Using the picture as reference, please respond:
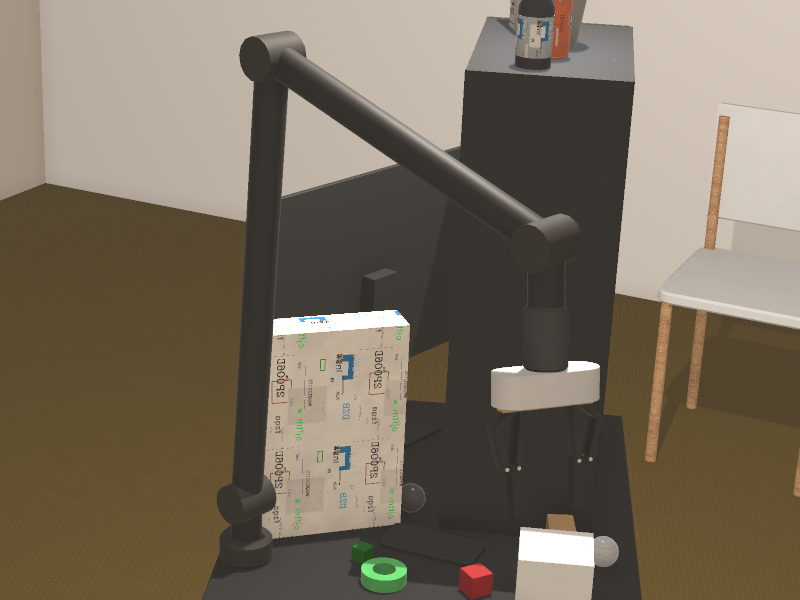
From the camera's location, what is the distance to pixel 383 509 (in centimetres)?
236.8

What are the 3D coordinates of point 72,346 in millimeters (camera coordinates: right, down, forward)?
(-942, 134, 4721)

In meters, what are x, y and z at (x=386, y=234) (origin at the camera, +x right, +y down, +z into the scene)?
(-0.021, -0.103, 2.570)

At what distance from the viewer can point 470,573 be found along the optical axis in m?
2.198

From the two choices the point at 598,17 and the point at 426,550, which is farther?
the point at 598,17

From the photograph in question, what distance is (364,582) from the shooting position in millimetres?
2213

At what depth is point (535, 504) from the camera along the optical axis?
234.7 centimetres

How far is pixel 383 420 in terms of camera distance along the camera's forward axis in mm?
2316

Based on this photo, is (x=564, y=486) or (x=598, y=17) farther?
(x=598, y=17)

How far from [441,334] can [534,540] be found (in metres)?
0.641

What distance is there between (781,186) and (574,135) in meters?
2.193

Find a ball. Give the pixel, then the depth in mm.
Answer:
[605, 551], 2271 mm

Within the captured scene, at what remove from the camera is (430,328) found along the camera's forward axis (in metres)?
2.729

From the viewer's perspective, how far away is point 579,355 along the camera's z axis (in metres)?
2.261

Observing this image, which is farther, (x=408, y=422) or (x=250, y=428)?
(x=408, y=422)

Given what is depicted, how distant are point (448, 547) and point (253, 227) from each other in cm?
56.1

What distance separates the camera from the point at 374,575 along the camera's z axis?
220.8 cm

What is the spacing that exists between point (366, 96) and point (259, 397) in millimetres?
3448
